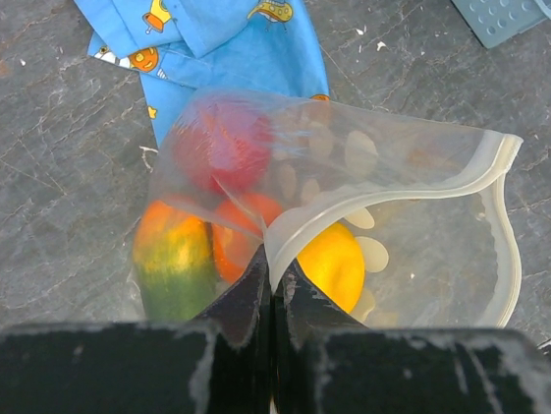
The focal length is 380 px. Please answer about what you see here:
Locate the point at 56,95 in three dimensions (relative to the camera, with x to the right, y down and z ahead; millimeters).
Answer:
(-191, -97, 331)

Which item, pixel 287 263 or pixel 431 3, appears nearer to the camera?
pixel 287 263

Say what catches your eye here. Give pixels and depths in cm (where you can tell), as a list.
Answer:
- bag [402,201]
- blue cloth [205,33]: 32.8 cm

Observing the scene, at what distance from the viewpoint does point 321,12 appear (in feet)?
1.22

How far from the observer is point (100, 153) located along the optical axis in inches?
13.22

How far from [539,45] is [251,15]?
12.70 inches

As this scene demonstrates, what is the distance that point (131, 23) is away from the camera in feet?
1.05

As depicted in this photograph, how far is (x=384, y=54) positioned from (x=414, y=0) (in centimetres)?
7.0

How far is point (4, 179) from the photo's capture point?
32.3 cm

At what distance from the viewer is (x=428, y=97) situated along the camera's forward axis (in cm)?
38.7

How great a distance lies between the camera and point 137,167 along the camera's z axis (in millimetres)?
340

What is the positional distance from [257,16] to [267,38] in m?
0.02

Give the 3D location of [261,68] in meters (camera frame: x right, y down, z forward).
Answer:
(-0.013, -0.130, 0.356)

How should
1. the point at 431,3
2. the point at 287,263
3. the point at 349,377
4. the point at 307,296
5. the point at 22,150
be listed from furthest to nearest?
the point at 431,3 > the point at 22,150 > the point at 287,263 > the point at 307,296 > the point at 349,377

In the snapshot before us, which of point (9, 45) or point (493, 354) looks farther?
point (9, 45)

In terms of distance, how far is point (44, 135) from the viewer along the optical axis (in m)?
0.33

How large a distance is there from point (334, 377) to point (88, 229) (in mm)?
344

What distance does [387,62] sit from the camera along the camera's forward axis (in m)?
0.38
